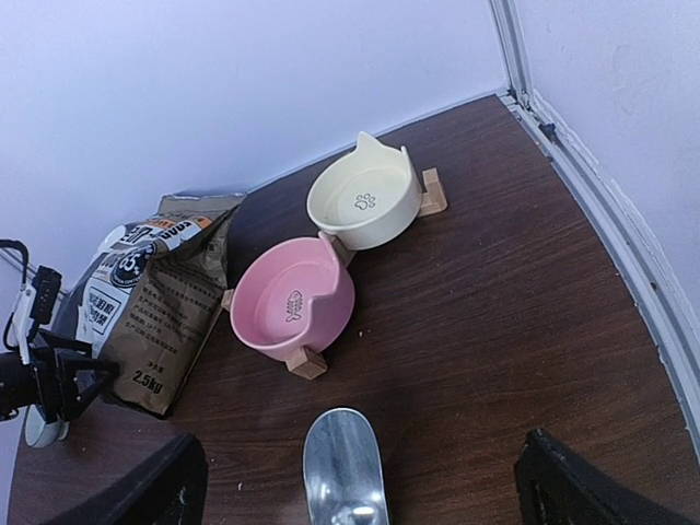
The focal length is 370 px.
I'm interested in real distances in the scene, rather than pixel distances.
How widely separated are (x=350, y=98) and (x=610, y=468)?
0.55 m

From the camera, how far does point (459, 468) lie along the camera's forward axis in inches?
9.59

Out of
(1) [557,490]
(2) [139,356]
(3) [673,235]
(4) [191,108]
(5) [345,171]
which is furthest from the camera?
(4) [191,108]

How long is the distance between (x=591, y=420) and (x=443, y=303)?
0.17 m

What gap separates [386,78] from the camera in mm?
506

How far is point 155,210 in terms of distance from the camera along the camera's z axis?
65.8 centimetres

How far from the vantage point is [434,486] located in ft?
0.80

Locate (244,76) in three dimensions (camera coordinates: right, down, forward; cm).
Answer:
(-16.5, -27.2, 48.7)

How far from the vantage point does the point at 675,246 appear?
24.6 cm

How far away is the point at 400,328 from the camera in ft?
1.12

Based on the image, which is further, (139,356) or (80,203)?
(80,203)

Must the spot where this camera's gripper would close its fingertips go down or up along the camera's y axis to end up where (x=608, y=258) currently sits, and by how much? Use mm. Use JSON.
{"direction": "up", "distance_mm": 56}

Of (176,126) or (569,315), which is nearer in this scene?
(569,315)

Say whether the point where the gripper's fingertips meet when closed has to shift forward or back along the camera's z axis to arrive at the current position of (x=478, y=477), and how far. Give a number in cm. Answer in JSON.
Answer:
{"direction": "forward", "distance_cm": 14.2}

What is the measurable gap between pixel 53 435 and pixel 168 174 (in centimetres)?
51.0

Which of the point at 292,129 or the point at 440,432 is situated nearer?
the point at 440,432

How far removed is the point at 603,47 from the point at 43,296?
574 millimetres

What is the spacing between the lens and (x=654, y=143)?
235 millimetres

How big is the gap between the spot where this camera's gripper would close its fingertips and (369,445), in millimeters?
154

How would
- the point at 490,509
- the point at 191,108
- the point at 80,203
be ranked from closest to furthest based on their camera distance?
the point at 490,509 → the point at 191,108 → the point at 80,203

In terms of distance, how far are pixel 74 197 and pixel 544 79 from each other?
867mm

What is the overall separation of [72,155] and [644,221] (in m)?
0.88

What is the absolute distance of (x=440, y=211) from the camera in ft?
1.32

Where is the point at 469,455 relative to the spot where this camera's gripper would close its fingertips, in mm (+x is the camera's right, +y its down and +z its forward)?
(85, 94, 155)

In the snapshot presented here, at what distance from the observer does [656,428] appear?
190 millimetres

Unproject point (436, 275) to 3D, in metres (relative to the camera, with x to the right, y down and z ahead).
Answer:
(0.079, 0.015, 0.357)

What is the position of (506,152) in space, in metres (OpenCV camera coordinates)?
(0.183, -0.130, 0.413)
